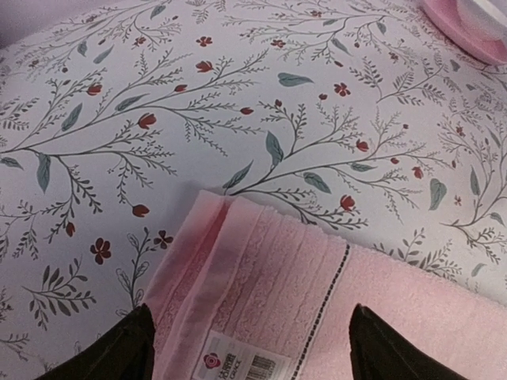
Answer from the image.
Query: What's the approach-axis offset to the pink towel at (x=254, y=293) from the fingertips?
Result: 4.1 cm more.
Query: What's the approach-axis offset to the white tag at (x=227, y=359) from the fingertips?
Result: 1.2 cm more.
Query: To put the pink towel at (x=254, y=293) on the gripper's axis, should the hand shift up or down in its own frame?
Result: For pointing at the pink towel at (x=254, y=293), the required vertical shift in the gripper's frame is down.
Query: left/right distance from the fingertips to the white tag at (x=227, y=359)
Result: Should be 1.4 cm left.
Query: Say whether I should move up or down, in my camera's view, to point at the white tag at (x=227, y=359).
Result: Go down to aim at the white tag at (x=227, y=359).
